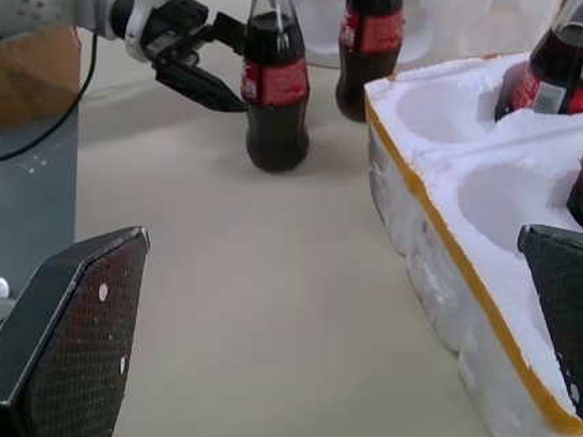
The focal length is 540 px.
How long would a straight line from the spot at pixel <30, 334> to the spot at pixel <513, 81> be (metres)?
around 0.388 metres
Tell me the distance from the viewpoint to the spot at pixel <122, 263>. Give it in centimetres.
around 8.7 centimetres
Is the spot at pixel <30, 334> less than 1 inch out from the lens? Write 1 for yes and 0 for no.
0
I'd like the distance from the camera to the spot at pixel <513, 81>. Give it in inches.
around 15.1 inches
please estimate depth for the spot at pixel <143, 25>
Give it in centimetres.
around 40.7 centimetres
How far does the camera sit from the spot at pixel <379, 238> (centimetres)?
around 43.2 centimetres
